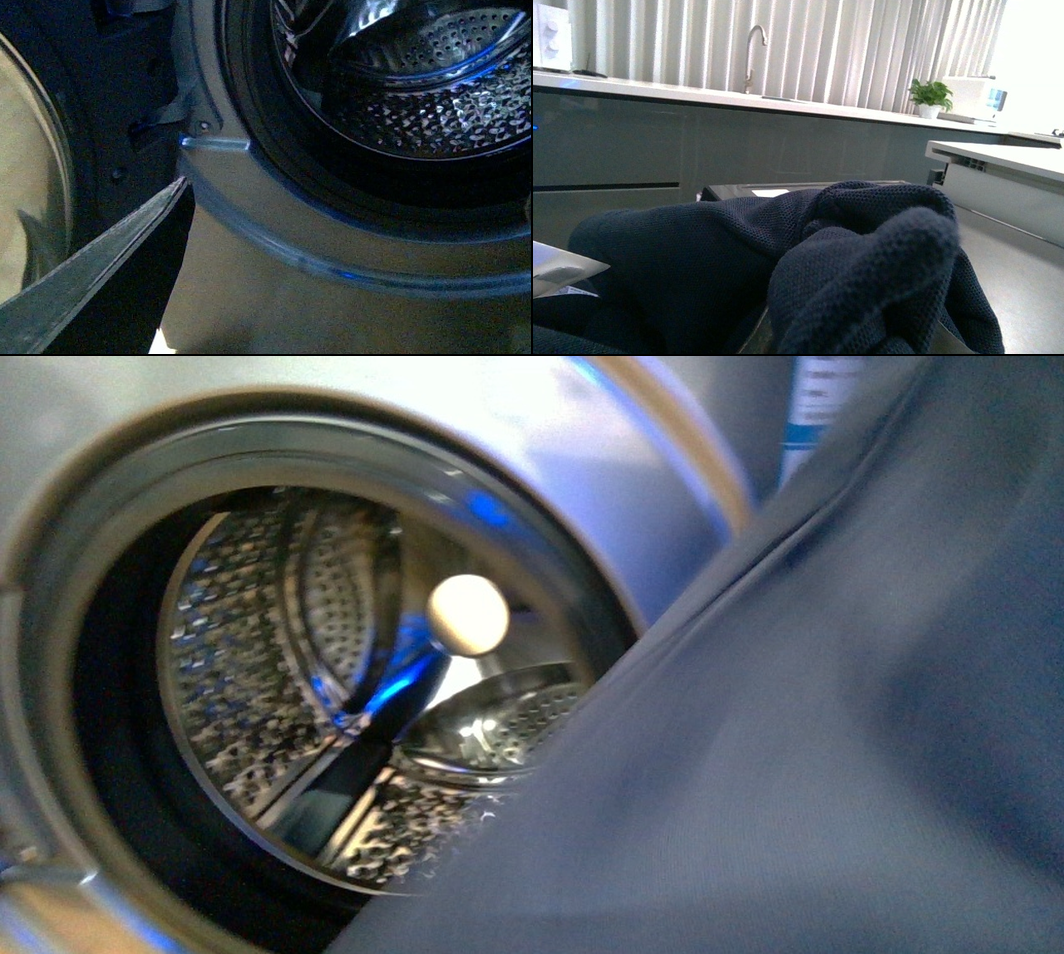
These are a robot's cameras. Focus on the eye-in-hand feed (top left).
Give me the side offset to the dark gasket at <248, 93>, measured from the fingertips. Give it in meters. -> 0.065 meters left.
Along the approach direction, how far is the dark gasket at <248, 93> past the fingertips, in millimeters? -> About 212 millimeters.
